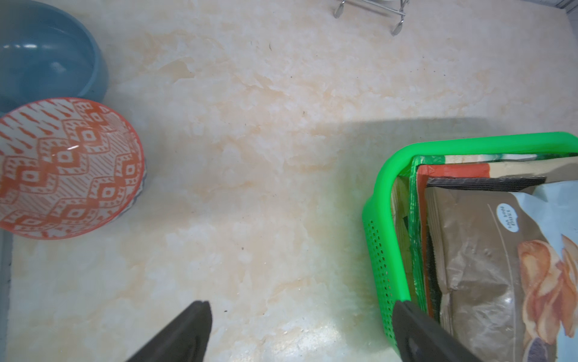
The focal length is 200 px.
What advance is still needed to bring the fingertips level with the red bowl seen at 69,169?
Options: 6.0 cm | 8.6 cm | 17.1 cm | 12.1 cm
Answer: 12.1 cm
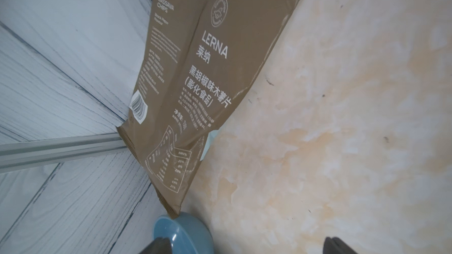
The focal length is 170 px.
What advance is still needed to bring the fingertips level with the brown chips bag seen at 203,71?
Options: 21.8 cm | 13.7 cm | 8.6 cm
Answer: 13.7 cm
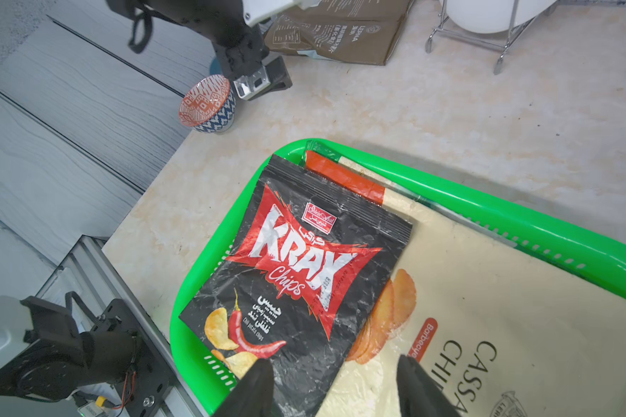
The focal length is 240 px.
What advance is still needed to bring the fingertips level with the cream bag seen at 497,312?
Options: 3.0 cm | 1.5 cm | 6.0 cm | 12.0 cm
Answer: 6.0 cm
